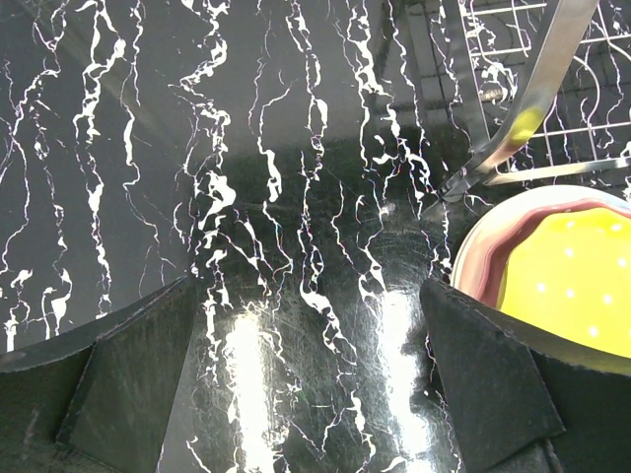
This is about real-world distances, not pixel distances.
### How far are the spot at pixel 69,172 and the spot at pixel 435,61 from each other? Spell it out.
thirty-nine centimetres

### the depth at the spot at pixel 545,345? Spell it out.
eight centimetres

### For my depth test, please say which of the spot at pixel 483,311 and the spot at pixel 279,421 is the farther object.
the spot at pixel 279,421

### Please determine how far apart the spot at pixel 489,88 and the spot at pixel 435,107 are. Spell it out.
six centimetres

### Checking: how far is the spot at pixel 483,311 from the spot at pixel 279,421? Spell it out.
twenty-nine centimetres

